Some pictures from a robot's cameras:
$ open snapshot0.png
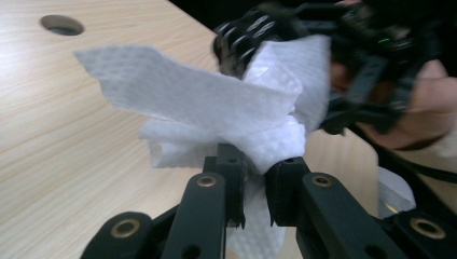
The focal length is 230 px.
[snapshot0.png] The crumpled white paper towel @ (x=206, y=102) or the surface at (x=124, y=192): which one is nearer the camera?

The crumpled white paper towel @ (x=206, y=102)

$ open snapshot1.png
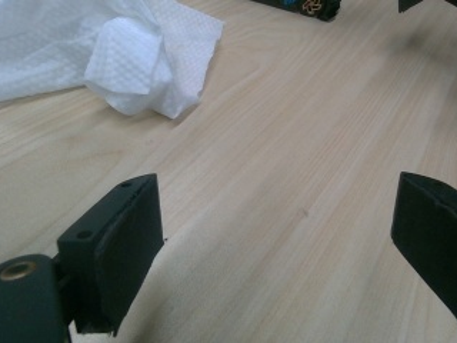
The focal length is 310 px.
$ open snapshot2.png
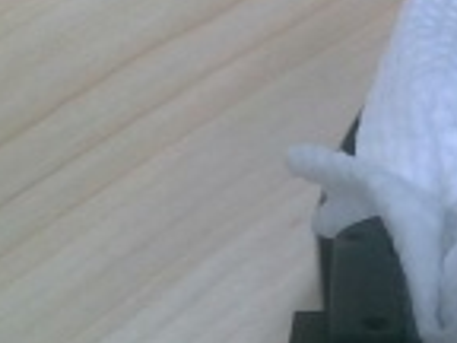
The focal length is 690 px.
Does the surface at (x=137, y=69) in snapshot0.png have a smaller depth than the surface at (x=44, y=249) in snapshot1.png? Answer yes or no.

Yes

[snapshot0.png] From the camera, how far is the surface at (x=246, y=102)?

88 millimeters

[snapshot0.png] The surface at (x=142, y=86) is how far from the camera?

90 millimeters

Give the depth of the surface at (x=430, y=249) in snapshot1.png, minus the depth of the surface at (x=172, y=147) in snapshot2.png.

-103 millimeters

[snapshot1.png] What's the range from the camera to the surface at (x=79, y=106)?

164 millimeters

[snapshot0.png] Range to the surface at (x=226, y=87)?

87 millimeters

